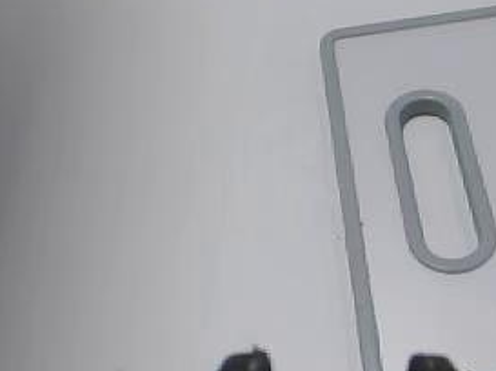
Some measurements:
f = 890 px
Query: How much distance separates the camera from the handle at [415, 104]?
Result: I'd say 449 mm.
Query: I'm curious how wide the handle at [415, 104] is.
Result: 40 mm
